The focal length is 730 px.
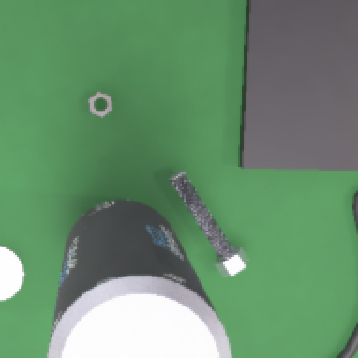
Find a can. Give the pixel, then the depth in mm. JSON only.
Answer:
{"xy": [133, 334], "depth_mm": 205}

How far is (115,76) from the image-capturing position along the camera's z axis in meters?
0.326

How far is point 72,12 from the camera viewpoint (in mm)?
320

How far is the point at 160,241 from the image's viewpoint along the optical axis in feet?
0.853

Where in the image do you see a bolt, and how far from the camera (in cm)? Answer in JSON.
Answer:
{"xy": [210, 229], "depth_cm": 33.2}

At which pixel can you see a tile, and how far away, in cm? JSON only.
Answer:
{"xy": [338, 76], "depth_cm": 32.9}

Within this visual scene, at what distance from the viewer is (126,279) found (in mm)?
206

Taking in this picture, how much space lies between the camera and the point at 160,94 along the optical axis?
0.330m

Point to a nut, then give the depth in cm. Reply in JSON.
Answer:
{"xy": [105, 111], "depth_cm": 32.3}

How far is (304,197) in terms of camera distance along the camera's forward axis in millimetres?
345
